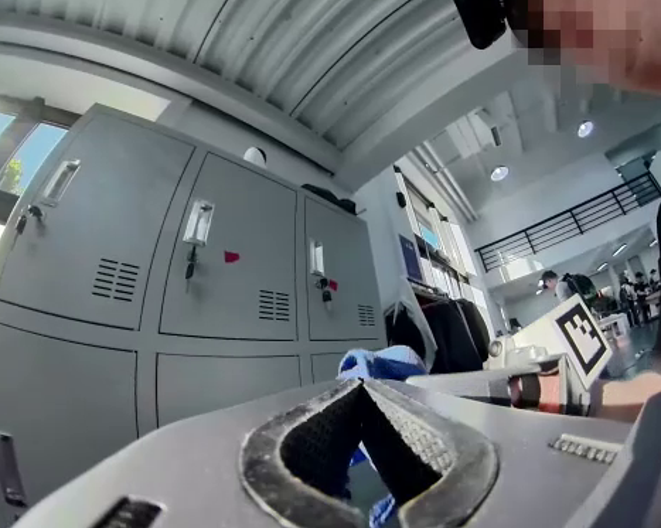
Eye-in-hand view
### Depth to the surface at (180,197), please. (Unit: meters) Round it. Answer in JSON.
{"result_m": 0.39}

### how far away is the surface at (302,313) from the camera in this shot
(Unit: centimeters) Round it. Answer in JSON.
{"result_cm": 48}

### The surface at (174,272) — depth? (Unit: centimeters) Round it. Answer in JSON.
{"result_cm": 34}

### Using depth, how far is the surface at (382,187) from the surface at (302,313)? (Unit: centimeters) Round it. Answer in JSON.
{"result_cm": 211}

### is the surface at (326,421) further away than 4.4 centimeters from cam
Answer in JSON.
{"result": true}

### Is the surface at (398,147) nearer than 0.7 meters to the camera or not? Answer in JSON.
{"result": false}

